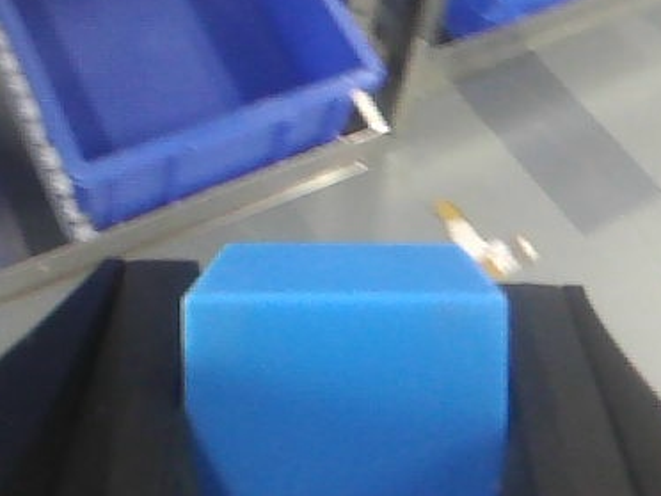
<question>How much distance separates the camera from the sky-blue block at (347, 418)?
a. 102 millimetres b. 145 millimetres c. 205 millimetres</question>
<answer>a.</answer>
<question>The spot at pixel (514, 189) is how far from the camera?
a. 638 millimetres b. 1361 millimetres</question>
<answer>b.</answer>
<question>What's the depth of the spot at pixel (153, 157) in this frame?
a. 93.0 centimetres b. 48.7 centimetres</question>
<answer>a.</answer>
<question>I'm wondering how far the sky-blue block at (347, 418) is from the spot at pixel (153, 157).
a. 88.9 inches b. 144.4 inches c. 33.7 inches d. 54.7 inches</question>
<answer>c.</answer>
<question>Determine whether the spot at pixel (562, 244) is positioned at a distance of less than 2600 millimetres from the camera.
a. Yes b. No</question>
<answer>a.</answer>
